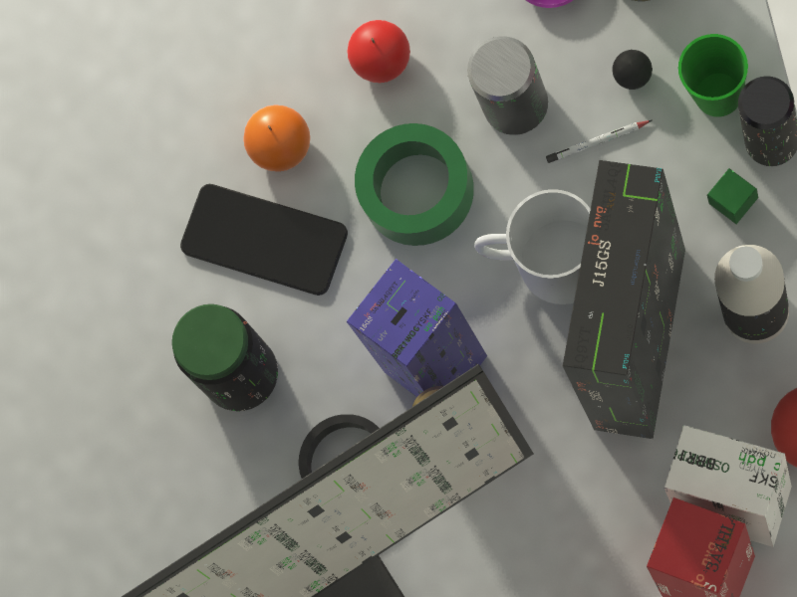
> From this vantage point, how far off is the spot at pixel 411,529?
[A] 293cm
[B] 99cm
[C] 170cm
[D] 58cm
[A] 293cm
> How far apart are the box at 414,331 and the spot at pixel 414,363 in real space, point to point?
[A] 6cm
[B] 10cm
[C] 3cm
[D] 19cm
[C] 3cm
> The spot at pixel 299,1: more than 100cm from the lens or not?
[A] Yes
[B] No
[A] Yes
> How far from the mug at 544,243 is the block at 732,196?
[A] 11cm
[B] 19cm
[C] 35cm
[B] 19cm
